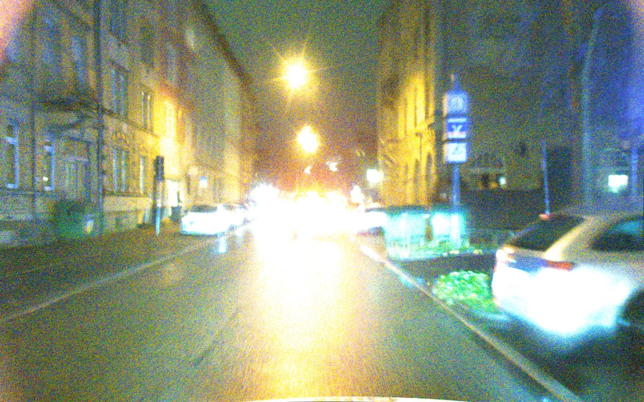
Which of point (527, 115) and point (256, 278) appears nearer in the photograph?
point (256, 278)

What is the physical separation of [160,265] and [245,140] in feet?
196

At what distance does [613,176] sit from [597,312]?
28.8 m

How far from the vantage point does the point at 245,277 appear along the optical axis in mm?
11114

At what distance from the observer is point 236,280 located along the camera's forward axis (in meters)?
10.7

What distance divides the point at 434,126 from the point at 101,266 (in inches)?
688

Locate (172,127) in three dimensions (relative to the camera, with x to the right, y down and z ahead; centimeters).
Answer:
(-1006, -436, 3519)

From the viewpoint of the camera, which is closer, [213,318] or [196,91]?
[213,318]

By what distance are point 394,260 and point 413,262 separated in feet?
2.02

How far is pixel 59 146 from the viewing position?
1949 cm

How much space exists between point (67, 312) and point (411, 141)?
2587 cm

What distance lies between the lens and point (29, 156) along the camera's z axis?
17.3 m

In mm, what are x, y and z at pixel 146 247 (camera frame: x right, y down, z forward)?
(-6297, 1639, 18873)

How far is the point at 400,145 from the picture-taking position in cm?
3604

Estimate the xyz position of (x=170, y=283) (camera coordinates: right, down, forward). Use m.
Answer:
(-2.99, 1.57, 10.34)

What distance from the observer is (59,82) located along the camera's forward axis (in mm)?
19315

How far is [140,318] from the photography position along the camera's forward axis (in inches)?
291

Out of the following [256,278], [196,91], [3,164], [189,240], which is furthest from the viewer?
[196,91]

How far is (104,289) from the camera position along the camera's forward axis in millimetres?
9969

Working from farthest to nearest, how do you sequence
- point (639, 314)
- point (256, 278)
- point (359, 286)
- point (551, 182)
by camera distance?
point (551, 182) → point (256, 278) → point (359, 286) → point (639, 314)

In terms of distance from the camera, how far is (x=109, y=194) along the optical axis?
77.1 ft

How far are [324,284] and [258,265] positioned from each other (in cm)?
351

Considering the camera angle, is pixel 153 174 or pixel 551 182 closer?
pixel 551 182
